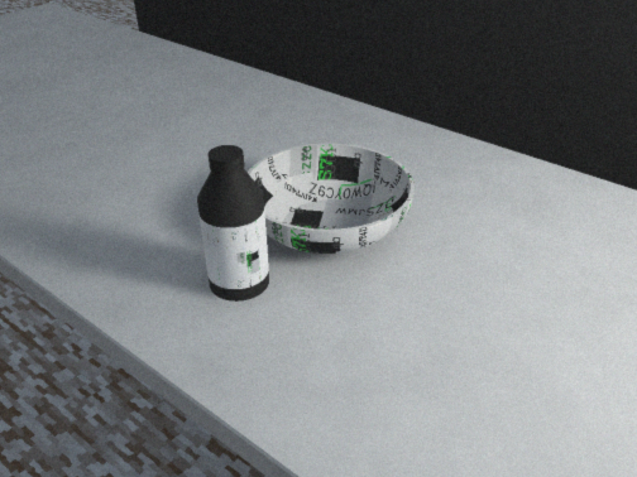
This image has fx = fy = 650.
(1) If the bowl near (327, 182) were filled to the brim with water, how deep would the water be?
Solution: about 52 mm
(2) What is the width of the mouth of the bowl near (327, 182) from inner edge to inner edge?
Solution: about 172 mm
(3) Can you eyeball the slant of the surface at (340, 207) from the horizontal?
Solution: about 1 deg
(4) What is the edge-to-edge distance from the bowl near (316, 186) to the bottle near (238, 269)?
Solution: about 12 mm
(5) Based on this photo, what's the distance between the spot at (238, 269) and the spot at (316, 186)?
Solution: about 204 mm
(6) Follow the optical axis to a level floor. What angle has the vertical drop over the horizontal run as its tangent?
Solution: about 35 deg
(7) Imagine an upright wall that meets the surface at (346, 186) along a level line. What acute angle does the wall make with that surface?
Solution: about 51 deg
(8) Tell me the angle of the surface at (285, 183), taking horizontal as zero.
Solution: about 49 deg
